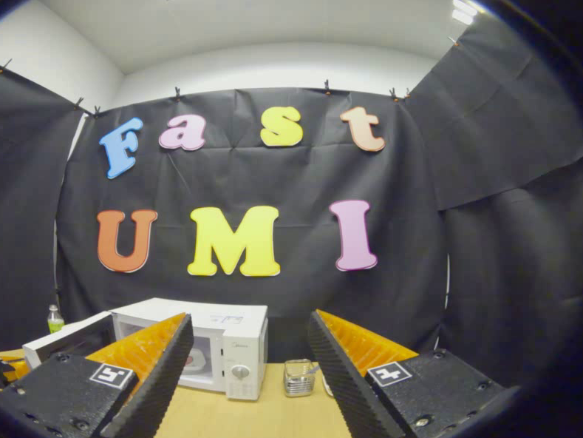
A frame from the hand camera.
Question: Depth reading at the surface at <304, 86>? Report lengths in centimeters.
Answer: 110.5

Question: Estimate depth: the surface at <125, 76>. Report lengths in centimeters.
Answer: 132.5

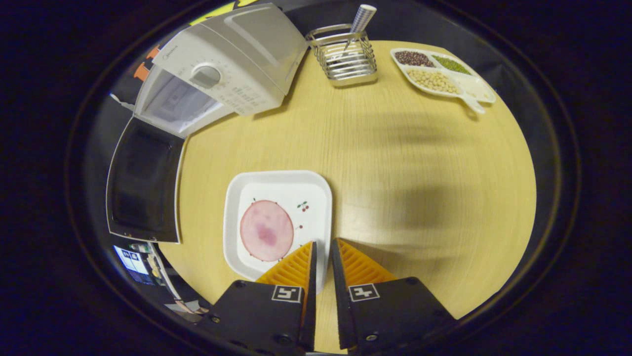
Question: Depth reading at the surface at <387, 165>? Report lengths in centimeters.
Answer: 14.7

Question: Estimate depth: the surface at <388, 82>. Report lengths in centimeters.
Answer: 16.5

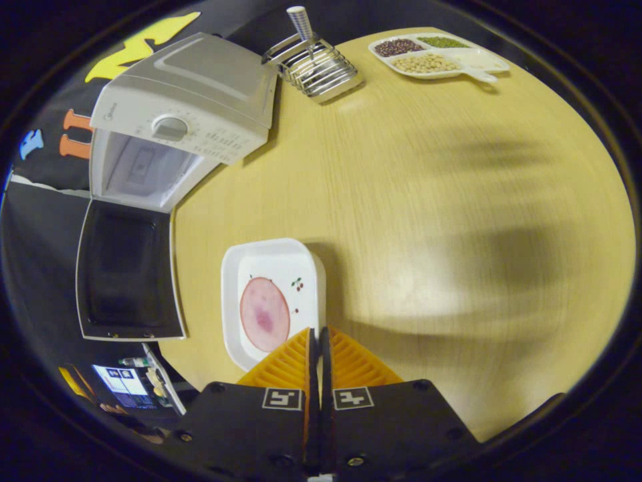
Question: Depth reading at the surface at <219, 112>? Report lengths in centimeters.
Answer: 17.3

Question: Estimate depth: the surface at <217, 300>. Report lengths in centimeters.
Answer: 28.4

